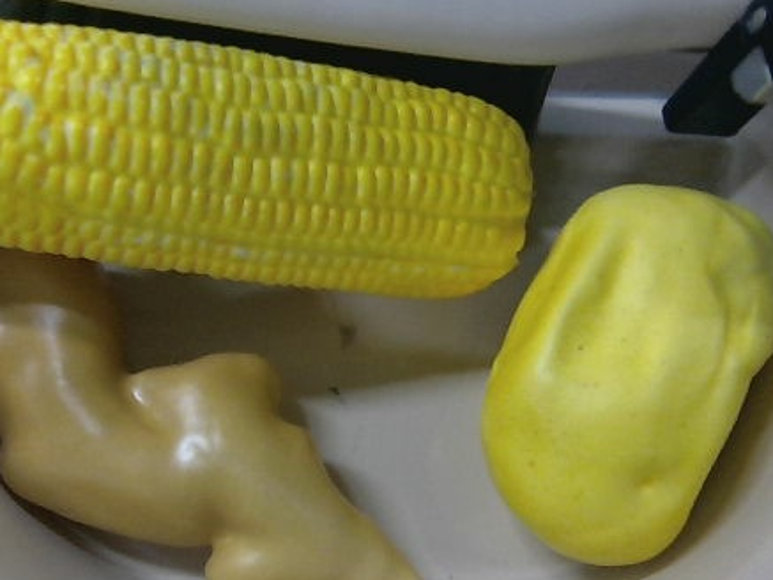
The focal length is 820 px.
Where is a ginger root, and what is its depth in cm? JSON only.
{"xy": [172, 455], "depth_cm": 17.7}
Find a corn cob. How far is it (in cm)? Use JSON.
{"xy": [105, 145], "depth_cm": 16.5}
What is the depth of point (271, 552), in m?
0.177
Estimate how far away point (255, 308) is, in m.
0.227
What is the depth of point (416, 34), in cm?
18.6
